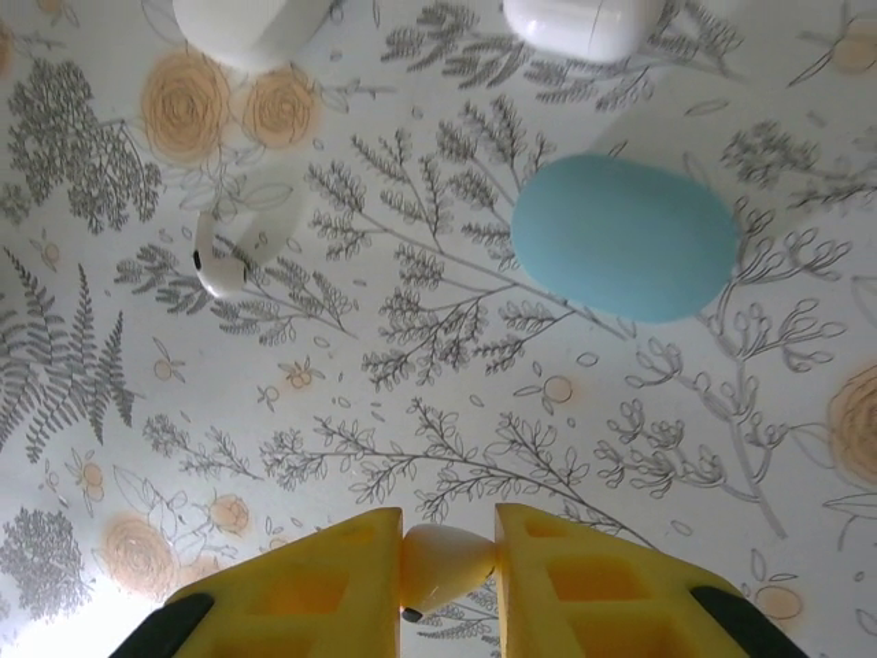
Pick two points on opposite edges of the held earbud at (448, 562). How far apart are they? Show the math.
Actual size ~ 1.3 cm
Edges: (447, 603), (449, 526)
Size in pixels = sqrt((449 - 447)**2 + (603 - 526)**2) = 77 px
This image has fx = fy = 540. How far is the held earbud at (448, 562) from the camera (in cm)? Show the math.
Depth = focal length * actual size / size in pixels = 540 * 1.3 / 77 = 9.1 cm
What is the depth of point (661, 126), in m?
0.16
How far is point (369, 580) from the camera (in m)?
0.07
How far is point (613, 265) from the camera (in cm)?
14.1
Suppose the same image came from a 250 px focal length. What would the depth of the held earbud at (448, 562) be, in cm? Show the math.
Depth = focal length * actual size / size in pixels = 250 * 1.3 / 77 = 4.2 cm
